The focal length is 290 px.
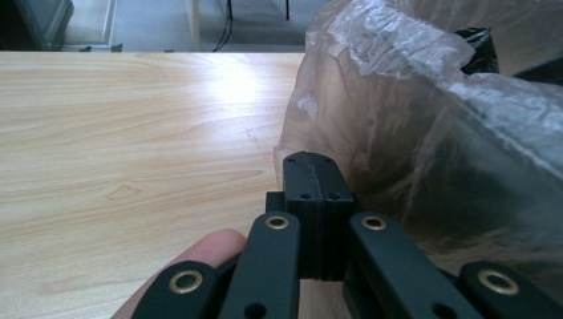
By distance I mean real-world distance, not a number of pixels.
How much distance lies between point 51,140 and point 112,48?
1442mm

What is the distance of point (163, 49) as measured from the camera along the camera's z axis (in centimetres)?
149.3

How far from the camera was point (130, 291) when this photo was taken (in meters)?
0.162

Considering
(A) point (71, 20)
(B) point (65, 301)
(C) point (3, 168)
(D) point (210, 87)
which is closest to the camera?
(B) point (65, 301)

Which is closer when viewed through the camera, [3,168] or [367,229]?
[367,229]

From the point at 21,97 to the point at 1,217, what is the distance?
0.121m

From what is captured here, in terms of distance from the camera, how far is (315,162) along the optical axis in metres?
0.111

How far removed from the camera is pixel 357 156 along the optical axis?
0.430 feet

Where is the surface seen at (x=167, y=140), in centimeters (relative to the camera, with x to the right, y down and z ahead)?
(-9.6, -1.6, 24.2)

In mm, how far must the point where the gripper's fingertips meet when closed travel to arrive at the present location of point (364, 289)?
49

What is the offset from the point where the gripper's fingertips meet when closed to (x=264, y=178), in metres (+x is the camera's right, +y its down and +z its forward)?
(-0.023, 0.008, 0.120)

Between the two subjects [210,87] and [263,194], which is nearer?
[263,194]

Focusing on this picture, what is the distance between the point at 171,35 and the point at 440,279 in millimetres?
1822

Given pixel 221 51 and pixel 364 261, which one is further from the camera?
pixel 221 51

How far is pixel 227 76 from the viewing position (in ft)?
1.047

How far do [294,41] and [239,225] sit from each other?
5.994 ft

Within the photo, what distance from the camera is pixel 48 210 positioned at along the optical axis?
184 millimetres

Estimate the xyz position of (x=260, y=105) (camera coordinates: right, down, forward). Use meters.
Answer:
(-0.021, -0.055, 0.295)

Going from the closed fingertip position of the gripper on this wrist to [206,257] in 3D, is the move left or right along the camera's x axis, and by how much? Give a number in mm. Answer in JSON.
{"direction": "left", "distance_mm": 28}

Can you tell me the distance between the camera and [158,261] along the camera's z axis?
17.6cm

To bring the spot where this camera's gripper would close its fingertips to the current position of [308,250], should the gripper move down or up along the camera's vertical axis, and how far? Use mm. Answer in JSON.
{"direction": "down", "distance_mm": 18}

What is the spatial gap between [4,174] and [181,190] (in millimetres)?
117

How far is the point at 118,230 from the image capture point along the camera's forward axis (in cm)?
18.4

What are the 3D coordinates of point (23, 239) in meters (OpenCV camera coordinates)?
(-0.154, 0.048, 0.170)

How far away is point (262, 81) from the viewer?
325mm

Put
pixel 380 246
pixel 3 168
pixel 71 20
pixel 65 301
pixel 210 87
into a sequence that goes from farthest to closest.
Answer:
pixel 71 20 → pixel 210 87 → pixel 3 168 → pixel 65 301 → pixel 380 246
